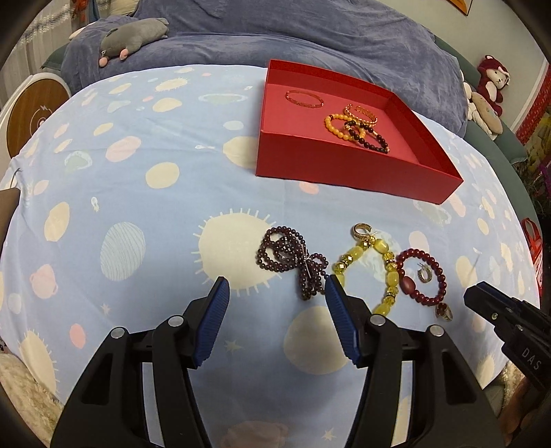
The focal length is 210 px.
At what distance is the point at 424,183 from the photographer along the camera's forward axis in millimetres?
188

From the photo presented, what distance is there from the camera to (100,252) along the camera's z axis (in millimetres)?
127

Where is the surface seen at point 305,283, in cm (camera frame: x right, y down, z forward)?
(2.0, 4.1, 14.2)

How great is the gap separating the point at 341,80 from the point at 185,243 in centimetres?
35.8

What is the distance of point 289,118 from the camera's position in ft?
0.830

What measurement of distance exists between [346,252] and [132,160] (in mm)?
228

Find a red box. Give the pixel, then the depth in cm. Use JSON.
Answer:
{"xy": [344, 165], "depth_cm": 17.3}

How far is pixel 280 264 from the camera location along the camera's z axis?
0.484 ft

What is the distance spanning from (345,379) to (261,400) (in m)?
0.058

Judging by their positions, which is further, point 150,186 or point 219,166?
point 219,166

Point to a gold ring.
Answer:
[445,312]

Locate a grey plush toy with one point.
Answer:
[134, 34]

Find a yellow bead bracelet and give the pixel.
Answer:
(389, 272)

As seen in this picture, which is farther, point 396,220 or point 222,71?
point 222,71

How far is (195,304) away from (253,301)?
0.168 feet

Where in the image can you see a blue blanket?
[275, 37]

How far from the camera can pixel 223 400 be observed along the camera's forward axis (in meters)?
0.094

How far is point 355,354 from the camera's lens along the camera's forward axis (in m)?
0.064

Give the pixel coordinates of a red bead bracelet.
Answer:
(437, 272)

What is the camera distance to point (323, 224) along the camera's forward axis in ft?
0.569

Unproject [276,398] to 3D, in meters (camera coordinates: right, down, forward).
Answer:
(0.000, 0.109, 0.100)

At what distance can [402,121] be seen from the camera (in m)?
0.289
